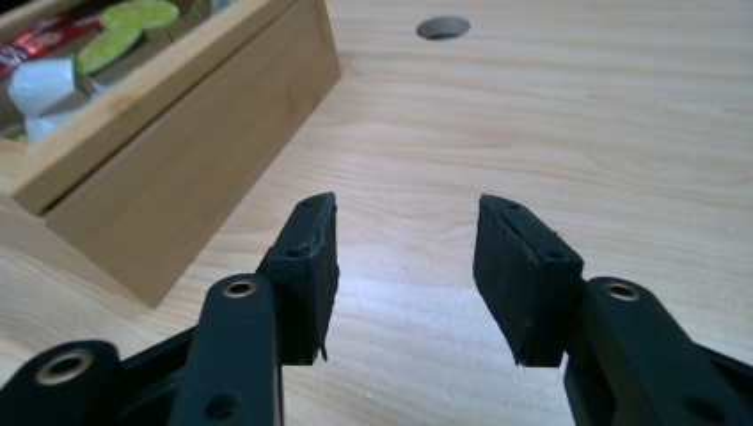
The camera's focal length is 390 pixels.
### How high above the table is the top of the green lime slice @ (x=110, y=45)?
8.1cm

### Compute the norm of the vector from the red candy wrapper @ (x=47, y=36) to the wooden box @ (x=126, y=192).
18.4cm

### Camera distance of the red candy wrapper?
26.7cm

